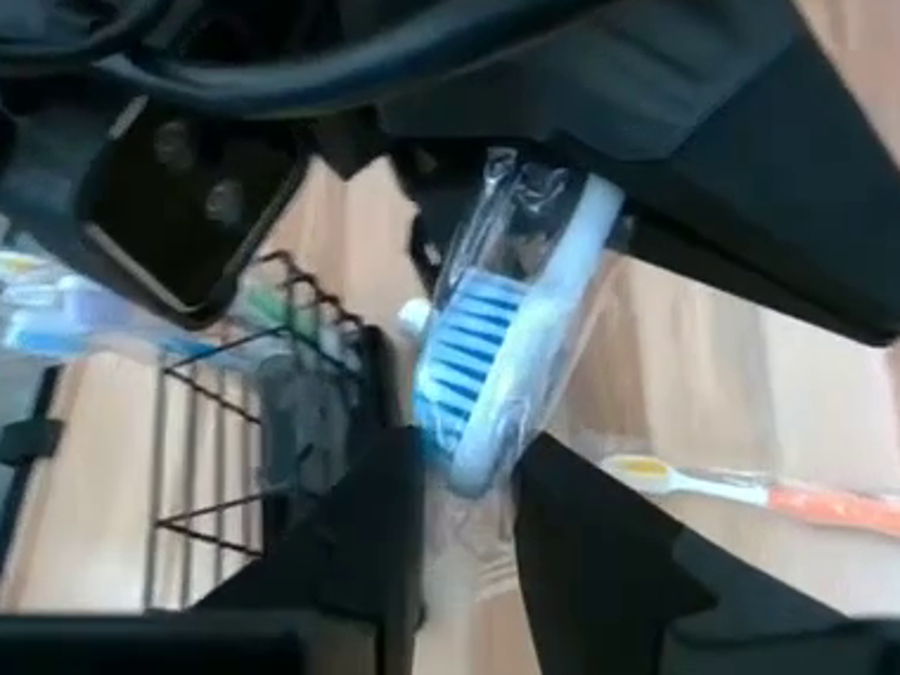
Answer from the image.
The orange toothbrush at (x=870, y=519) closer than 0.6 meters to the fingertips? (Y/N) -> Y
